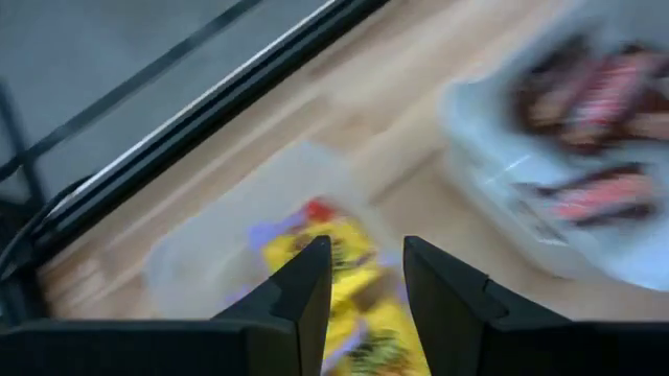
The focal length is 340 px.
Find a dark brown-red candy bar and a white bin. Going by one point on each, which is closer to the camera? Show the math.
Dark brown-red candy bar: pixel (612, 194), depth ≈ 20.5 cm
White bin: pixel (203, 269), depth ≈ 25.8 cm
Depths: 20.5 < 25.8
Closer: dark brown-red candy bar
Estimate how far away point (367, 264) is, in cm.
21.7
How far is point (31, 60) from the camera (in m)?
1.607
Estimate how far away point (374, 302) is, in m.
0.204
